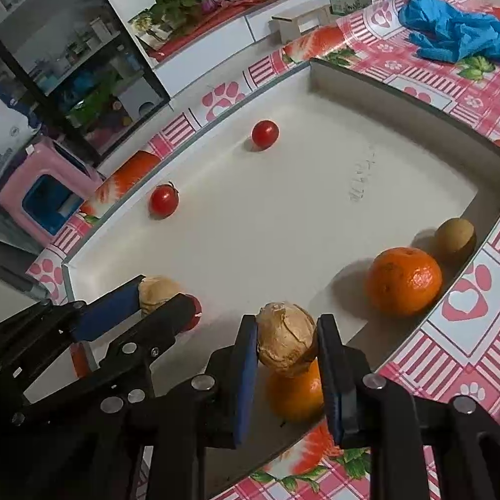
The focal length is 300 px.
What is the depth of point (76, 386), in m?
0.087
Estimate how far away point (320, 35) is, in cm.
26.5
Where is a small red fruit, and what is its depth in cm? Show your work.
Location: (163, 204)
Edges: (156, 216), (172, 184)
Size in pixels = √((172 - 156)² + (216 - 184)²) = 36 px
Actual size ≈ 2.8 cm
Depth = focal length × actual size / size in pixels = 300 × 2.8 / 36 = 23.3 cm
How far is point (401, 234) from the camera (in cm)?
18.0
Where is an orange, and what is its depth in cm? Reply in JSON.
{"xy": [404, 278], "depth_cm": 13.4}
